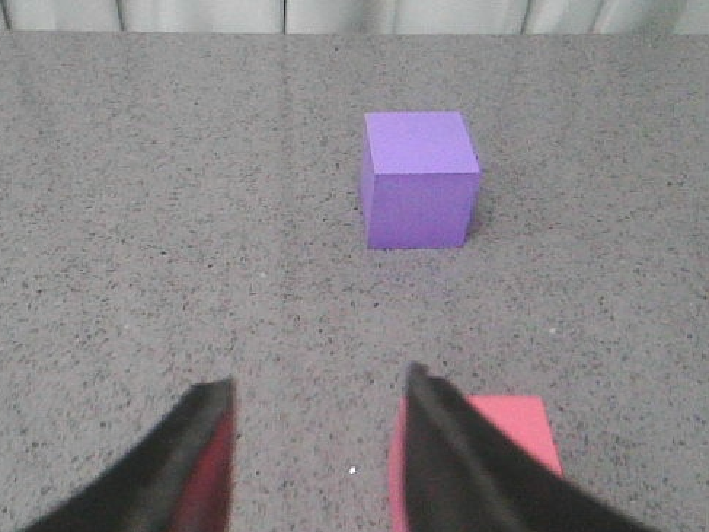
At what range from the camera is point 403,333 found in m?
0.404

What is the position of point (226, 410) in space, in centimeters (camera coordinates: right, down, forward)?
(-1.9, 2.1, 10.4)

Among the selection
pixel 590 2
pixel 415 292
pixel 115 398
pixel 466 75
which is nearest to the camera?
pixel 115 398

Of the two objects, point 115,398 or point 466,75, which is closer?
point 115,398

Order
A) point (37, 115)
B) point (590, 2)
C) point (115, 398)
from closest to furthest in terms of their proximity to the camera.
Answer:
point (115, 398), point (37, 115), point (590, 2)

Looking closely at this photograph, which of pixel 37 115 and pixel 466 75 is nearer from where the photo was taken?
pixel 37 115

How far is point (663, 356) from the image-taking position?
403 millimetres

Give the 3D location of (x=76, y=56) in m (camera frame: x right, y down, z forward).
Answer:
(-0.233, -0.176, 0.590)

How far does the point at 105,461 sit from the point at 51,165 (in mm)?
241

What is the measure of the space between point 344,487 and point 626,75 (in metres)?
0.439

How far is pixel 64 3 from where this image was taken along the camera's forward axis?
23.57 inches

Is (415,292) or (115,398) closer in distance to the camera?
(115,398)

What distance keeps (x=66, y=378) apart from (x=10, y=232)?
12.6 centimetres

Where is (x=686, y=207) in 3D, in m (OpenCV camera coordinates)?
(0.221, -0.039, 0.492)

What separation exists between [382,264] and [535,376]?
0.112 meters

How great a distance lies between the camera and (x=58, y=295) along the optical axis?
0.410m

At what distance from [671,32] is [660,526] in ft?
1.629

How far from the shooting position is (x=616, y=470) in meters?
0.354

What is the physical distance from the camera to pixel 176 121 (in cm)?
53.4

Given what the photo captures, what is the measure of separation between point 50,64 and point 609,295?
0.463 m

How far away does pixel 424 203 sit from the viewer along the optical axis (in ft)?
1.388

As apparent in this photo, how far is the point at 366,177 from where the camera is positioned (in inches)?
17.73

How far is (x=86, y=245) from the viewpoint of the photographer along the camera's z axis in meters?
0.439
